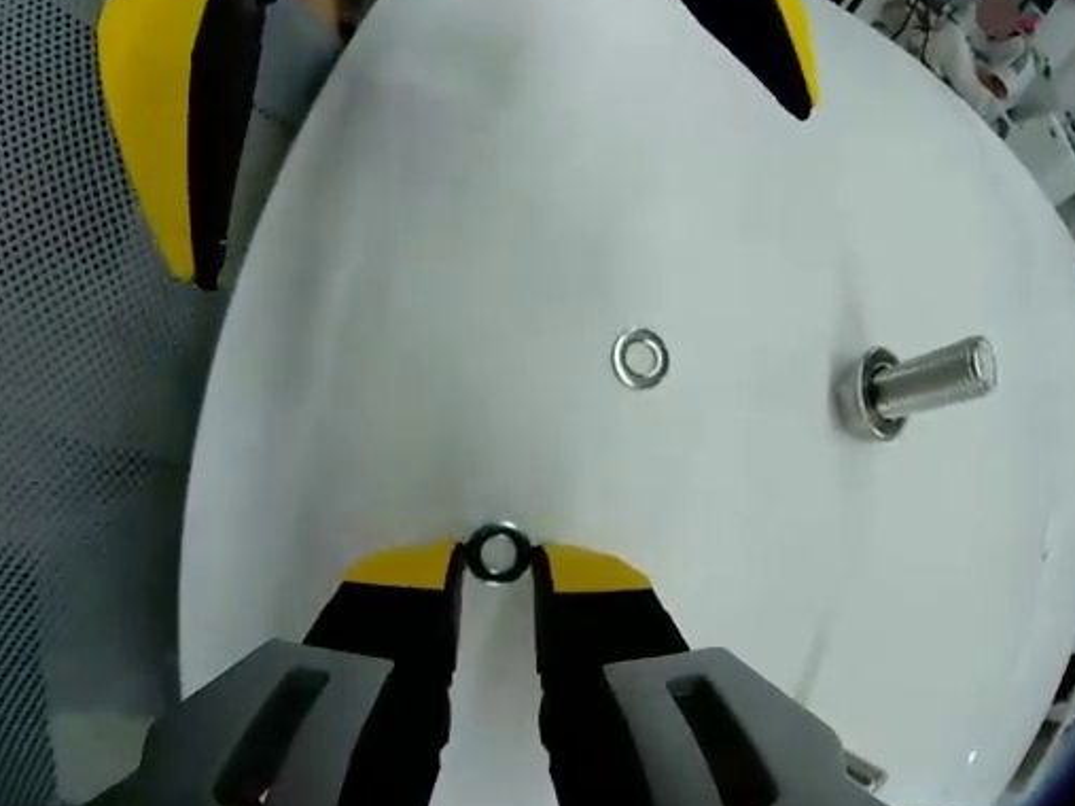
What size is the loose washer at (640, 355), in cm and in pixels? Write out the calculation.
Physical span ~ 1.9 cm
Endpoints: (640, 329), (640, 389)
Apparent span = 389 - 329 = 60 px
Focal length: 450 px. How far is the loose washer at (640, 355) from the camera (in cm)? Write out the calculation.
Depth = focal length * physical span / apparent span = 450 * 1.9 / 60 = 14.2 cm
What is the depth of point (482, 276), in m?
0.142
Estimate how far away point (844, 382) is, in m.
0.127
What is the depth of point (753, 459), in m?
0.126
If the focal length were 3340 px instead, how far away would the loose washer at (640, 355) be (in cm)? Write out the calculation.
Depth = focal length * physical span / apparent span = 3340 * 1.9 / 60 = 105.8 cm
